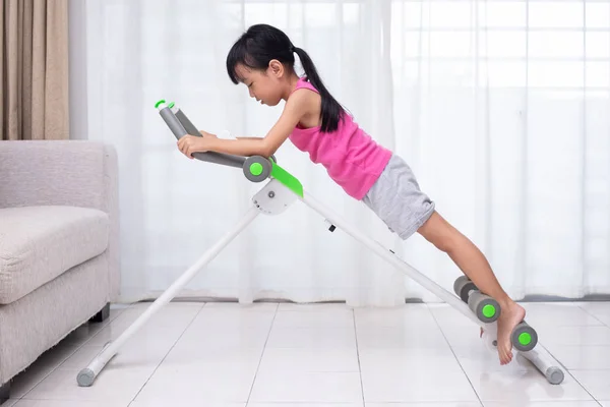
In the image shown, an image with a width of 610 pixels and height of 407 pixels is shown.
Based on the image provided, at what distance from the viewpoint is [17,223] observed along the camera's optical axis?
203cm

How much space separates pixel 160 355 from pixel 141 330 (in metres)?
0.33

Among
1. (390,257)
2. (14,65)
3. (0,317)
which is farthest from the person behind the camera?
(14,65)

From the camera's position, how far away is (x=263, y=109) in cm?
301

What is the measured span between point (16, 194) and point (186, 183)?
0.68m

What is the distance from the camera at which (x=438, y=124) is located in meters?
3.03

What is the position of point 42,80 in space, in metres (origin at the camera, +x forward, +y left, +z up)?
(2.98, 0.97, 0.45)

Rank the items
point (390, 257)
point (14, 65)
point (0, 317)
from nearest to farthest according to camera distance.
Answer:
point (0, 317) → point (390, 257) → point (14, 65)

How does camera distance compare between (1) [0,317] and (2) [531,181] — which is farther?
(2) [531,181]

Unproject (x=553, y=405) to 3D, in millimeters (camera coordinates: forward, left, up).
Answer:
(1864, -575, -467)

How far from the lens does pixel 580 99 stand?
304cm

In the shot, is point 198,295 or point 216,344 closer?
point 216,344

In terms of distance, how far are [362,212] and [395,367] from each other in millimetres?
920

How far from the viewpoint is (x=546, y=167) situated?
10.0 feet

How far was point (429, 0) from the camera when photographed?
2.99 meters

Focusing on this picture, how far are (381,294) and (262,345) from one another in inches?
27.3

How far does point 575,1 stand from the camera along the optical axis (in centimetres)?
302

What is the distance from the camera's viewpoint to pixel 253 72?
214 cm

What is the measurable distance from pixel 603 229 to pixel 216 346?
159cm

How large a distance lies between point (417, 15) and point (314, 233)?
897 mm

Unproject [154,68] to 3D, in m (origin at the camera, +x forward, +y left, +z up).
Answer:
(3.05, 0.57, 0.51)

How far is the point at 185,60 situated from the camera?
3.05 meters

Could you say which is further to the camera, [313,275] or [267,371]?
[313,275]
